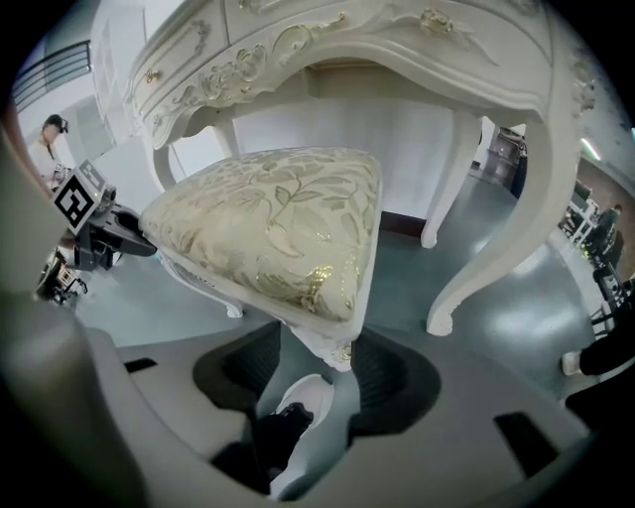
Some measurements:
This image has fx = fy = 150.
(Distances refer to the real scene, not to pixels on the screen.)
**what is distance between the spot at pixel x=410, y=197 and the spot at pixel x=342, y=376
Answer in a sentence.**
The 3D distance between the spot at pixel x=410, y=197 and the spot at pixel x=342, y=376 comes to 66.3 cm.

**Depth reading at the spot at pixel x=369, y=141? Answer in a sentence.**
Looking through the camera, the spot at pixel x=369, y=141 is about 43.8 cm away.

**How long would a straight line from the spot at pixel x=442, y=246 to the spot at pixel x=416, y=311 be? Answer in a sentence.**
In the real scene, the spot at pixel x=442, y=246 and the spot at pixel x=416, y=311 are separated by 36.1 cm, point to point.

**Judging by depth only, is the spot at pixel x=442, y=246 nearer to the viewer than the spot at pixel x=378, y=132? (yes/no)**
No.

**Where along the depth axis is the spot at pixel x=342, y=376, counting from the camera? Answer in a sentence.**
The spot at pixel x=342, y=376 sits 31.8 cm from the camera.

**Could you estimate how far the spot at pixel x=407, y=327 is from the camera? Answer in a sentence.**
Seen from the camera, the spot at pixel x=407, y=327 lies at a depth of 38.9 cm.

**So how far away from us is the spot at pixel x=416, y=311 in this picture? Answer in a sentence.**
The estimated depth of the spot at pixel x=416, y=311 from the camera is 41.7 cm.

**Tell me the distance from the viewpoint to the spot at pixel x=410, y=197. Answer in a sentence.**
The spot at pixel x=410, y=197 lies at roughly 53.2 cm from the camera.

